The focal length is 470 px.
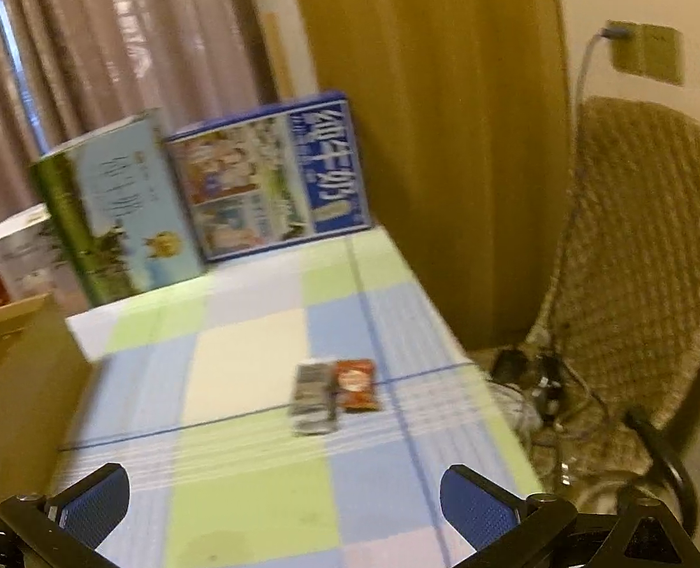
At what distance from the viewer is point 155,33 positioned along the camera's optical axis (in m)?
1.309

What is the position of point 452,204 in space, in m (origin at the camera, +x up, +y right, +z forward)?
(0.158, 0.202, 0.918)

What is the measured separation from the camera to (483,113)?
0.845 metres

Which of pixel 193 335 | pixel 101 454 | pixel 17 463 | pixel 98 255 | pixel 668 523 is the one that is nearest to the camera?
pixel 668 523

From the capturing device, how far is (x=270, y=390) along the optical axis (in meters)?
0.497

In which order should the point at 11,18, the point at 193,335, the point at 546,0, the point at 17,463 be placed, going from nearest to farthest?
the point at 17,463 → the point at 193,335 → the point at 546,0 → the point at 11,18

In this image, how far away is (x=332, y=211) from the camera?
0.765m

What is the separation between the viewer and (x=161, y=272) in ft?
2.388

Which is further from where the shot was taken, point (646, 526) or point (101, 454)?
point (101, 454)

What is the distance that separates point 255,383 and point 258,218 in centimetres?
33.1

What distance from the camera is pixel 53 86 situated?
1.272 meters

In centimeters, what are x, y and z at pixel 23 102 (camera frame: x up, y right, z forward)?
(67.2, -106.4, 126.1)

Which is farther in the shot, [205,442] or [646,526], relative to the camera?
[205,442]

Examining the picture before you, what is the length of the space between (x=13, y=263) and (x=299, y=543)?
0.649m

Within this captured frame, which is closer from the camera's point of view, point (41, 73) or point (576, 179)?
point (576, 179)

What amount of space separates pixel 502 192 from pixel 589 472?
584 millimetres

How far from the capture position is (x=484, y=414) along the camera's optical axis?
424 millimetres

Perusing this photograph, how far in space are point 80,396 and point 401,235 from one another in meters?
0.639

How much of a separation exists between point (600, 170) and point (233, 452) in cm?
74.6

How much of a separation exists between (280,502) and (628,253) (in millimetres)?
683

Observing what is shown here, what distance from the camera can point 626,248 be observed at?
0.721 meters

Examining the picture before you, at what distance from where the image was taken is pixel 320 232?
77.9 centimetres

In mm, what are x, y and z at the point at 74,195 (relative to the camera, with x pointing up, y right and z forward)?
(148, -407, 627)
